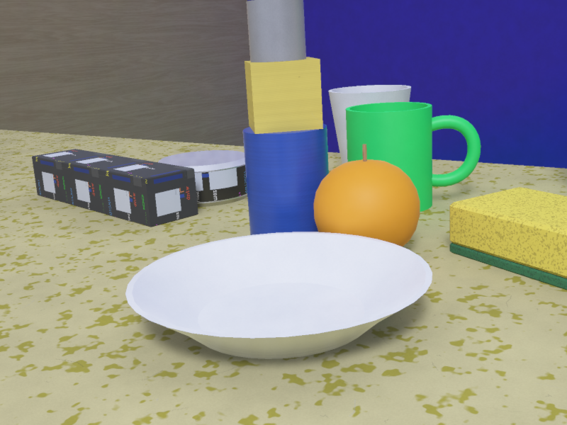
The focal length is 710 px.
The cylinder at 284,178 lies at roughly 45.1 centimeters from the camera.
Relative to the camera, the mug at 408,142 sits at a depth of 52.4 centimeters.
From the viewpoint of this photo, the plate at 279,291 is 38.4 centimeters away.
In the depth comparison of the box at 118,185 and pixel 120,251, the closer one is pixel 120,251.
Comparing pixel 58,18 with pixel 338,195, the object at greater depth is pixel 58,18.
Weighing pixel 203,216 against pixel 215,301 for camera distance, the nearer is pixel 215,301.
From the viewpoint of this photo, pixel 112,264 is 46.0 centimeters away.
